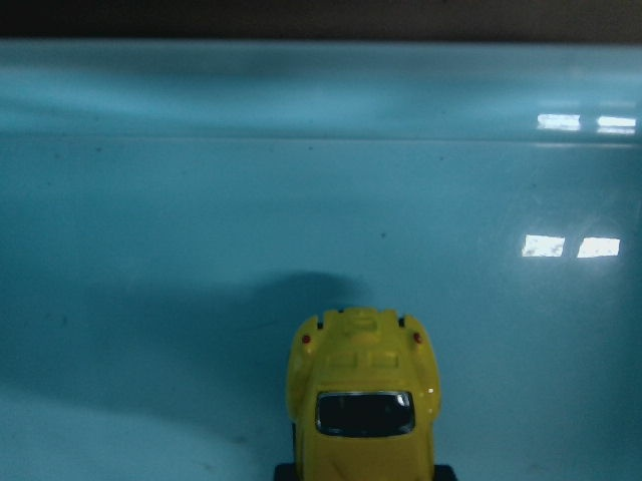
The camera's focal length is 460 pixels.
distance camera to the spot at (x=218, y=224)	0.164 m
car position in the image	(x=362, y=411)
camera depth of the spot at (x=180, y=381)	0.176 m
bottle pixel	No bottle in view
